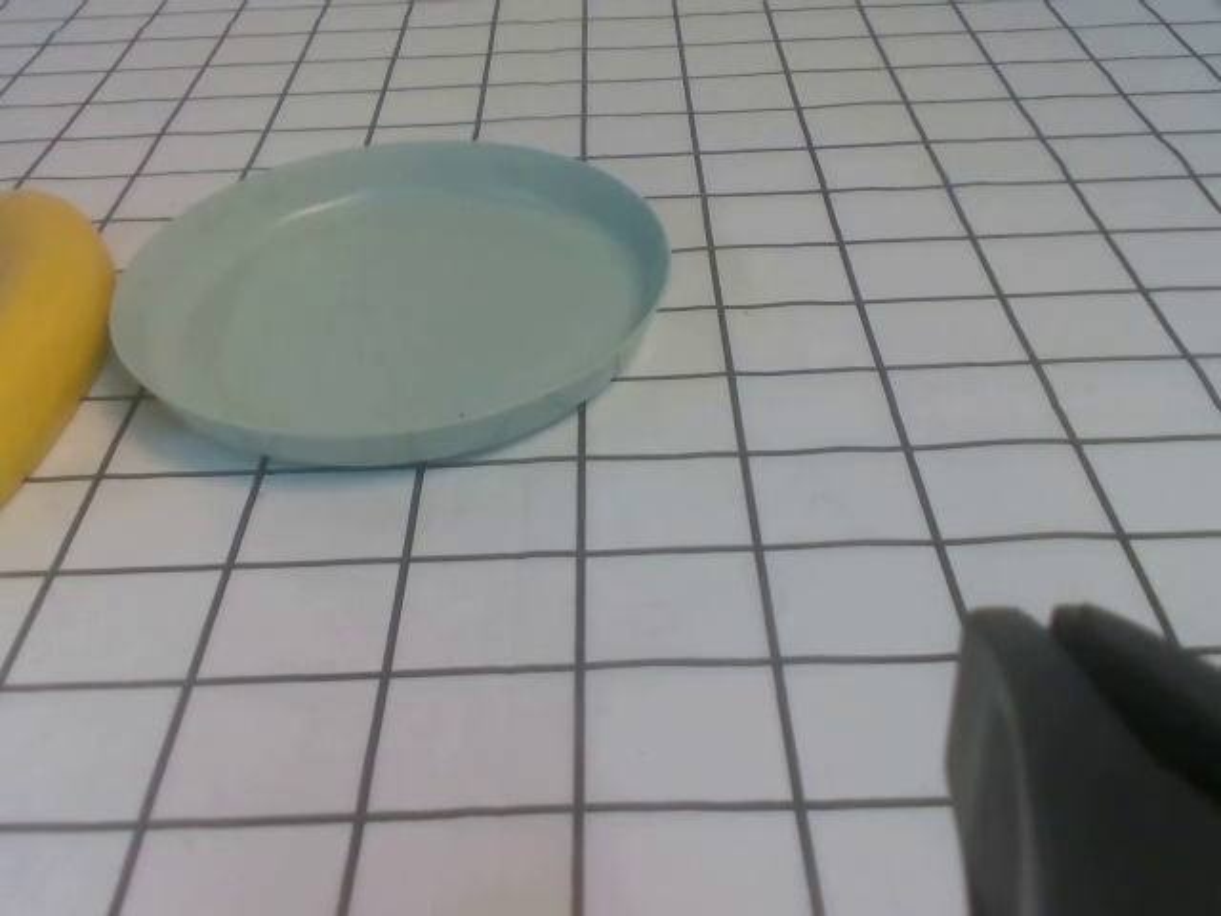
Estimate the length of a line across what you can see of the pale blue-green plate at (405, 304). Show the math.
Real span ≈ 19.1 cm
Edges: (110, 316), (661, 291)
Apparent span = √((661 − 110)² + (316 − 291)²) = 552 px
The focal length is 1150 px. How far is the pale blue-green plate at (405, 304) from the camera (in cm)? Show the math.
Distance from the camera = focal length × real span / apparent span = 1150 × 19.1 / 552 = 39.8 cm
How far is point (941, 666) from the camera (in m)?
0.294
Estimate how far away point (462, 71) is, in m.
0.611
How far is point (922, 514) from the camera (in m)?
0.337
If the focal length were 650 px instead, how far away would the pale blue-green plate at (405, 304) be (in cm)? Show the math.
Distance from the camera = focal length × real span / apparent span = 650 × 19.1 / 552 = 22.5 cm
